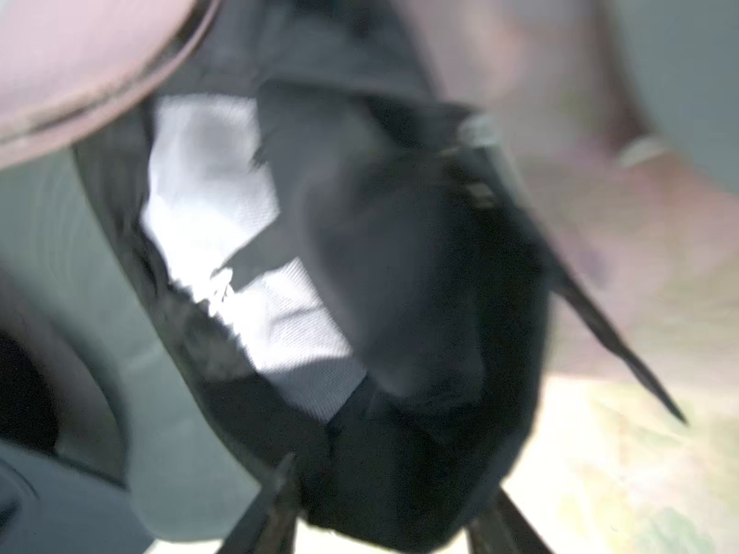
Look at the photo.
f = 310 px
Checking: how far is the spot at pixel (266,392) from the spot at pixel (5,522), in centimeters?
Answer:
About 19.2 centimeters.
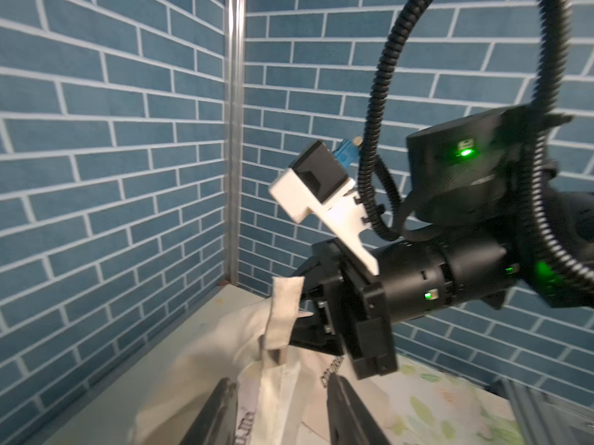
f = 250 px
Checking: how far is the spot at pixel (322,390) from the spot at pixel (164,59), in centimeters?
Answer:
About 61.0 centimeters.
